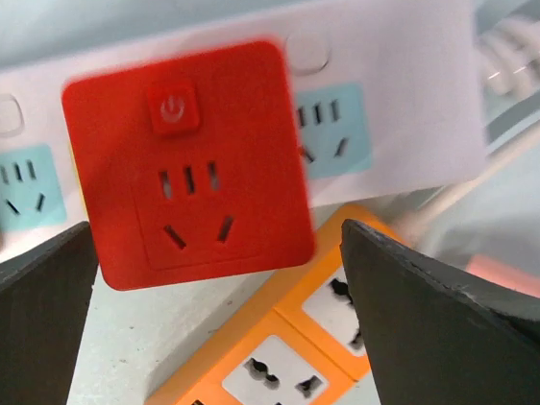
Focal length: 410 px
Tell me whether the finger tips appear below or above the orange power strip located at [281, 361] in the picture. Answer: Above.
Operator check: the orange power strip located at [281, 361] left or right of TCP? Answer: Right.
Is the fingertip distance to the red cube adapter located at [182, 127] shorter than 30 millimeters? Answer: No.
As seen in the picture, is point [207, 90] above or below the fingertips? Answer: Above.
